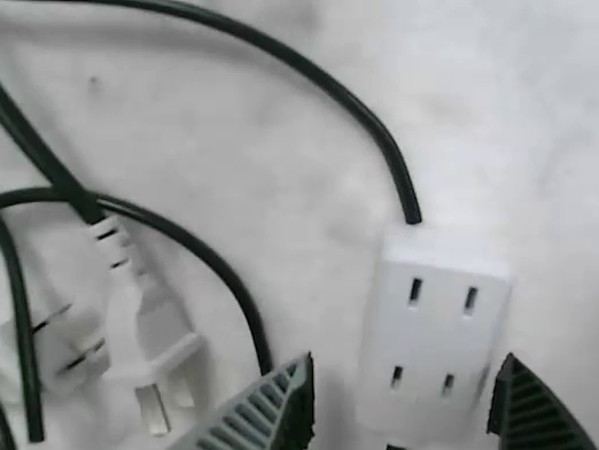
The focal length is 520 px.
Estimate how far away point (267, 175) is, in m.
0.12
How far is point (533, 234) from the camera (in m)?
0.12
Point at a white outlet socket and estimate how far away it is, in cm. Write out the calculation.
Location: (434, 333)
Endpoints: (363, 325), (491, 357)
Size in pixels = sqrt((491 - 363)^2 + (357 - 325)^2) = 132 px
Physical size ≈ 3.3 cm
Distance = focal length * physical size / size in pixels = 520 * 3.3 / 132 = 13.0 cm
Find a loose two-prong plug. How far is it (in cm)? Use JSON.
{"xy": [149, 346], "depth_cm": 12.9}
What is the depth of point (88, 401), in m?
0.14
